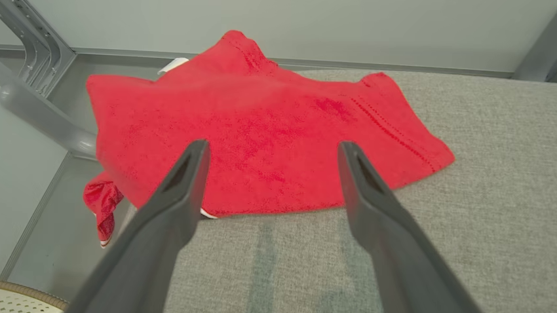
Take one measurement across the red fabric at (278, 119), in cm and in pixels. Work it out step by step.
True span ≈ 21.7 cm
Opposite edges: (98, 132), (412, 111)
Span in pixels = √((412 − 98)² + (132 − 111)²) = 315 px
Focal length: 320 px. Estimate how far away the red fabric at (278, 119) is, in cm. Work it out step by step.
Distance from the camera = focal length × true span ÷ span in pixels = 320 × 21.7 ÷ 315 = 22.0 cm
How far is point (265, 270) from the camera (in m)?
0.18
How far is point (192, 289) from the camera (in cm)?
18.5
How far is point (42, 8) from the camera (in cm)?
66.7
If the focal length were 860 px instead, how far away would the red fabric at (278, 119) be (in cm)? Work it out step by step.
Distance from the camera = focal length × true span ÷ span in pixels = 860 × 21.7 ÷ 315 = 59.2 cm
